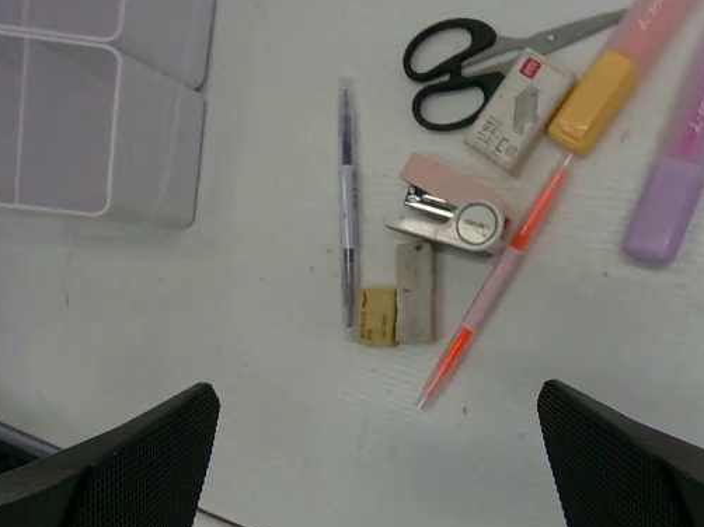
* **the white labelled eraser at pixel 513,122 grip opening:** 3.1 centimeters
* **the black scissors handle at pixel 488,83 size along longest axis:** 4.6 centimeters
* **the white labelled eraser at pixel 513,122 tip-to-tip length:** 5.4 centimeters
* **the black scissors handle at pixel 488,83 real width:** 2.8 centimeters
* **the black scissors handle at pixel 488,83 distance from viewpoint:** 28.6 centimeters
